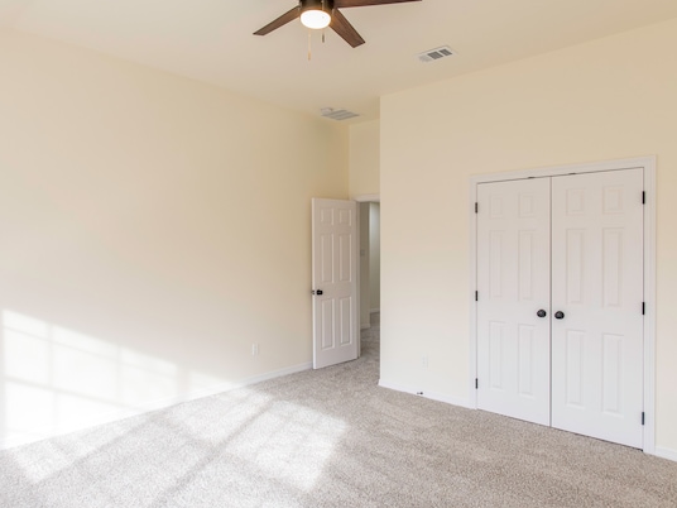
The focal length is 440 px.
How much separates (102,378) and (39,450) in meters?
0.67

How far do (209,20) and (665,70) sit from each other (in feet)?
10.6

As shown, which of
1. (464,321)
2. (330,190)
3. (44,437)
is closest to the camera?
(44,437)

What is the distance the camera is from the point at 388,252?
4.67 meters

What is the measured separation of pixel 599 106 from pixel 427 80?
1.49 m

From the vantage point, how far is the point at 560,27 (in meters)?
3.24

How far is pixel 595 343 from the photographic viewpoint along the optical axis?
347 centimetres

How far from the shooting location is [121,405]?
371cm

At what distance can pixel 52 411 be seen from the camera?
3.30 metres

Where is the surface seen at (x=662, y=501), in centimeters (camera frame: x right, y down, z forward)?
(188, 144, 262)

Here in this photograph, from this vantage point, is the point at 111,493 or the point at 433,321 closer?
the point at 111,493

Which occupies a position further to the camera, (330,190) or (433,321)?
(330,190)

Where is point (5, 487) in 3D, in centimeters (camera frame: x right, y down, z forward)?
(-204, 143, 259)

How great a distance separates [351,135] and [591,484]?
14.8 feet

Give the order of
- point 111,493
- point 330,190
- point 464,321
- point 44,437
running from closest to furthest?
point 111,493 → point 44,437 → point 464,321 → point 330,190

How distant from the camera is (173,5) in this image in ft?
9.34

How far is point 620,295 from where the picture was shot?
3369 millimetres

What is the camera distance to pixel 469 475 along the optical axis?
9.34 feet

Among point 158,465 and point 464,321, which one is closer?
point 158,465

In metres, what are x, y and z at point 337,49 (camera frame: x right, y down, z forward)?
(-0.01, -1.65, 3.56)

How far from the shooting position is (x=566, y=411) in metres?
3.59

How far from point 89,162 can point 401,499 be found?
11.1ft

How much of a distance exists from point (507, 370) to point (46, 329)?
3801mm
